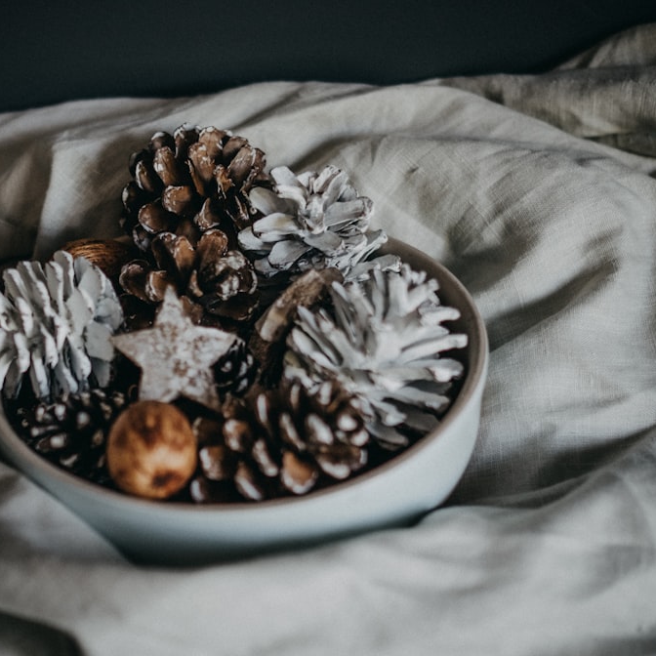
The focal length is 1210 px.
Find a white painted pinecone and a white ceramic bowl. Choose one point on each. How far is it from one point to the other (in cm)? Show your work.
White painted pinecone: at (382, 349), depth ≈ 47.4 cm
White ceramic bowl: at (288, 513), depth ≈ 44.4 cm
Offset in the image plane ≈ 7.0 cm
Depth offset = 47.4 - 44.4 = 3.0 cm
Total distance = √(offset in the image plane² + depth offset²) = √(7.0² + 3.0²) = 7.6 cm
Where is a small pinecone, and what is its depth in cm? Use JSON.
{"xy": [278, 444], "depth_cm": 46.3}
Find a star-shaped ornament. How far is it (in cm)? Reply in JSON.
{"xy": [176, 355], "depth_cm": 49.1}
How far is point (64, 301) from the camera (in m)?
0.509
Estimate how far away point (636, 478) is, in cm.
48.4
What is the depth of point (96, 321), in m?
0.518
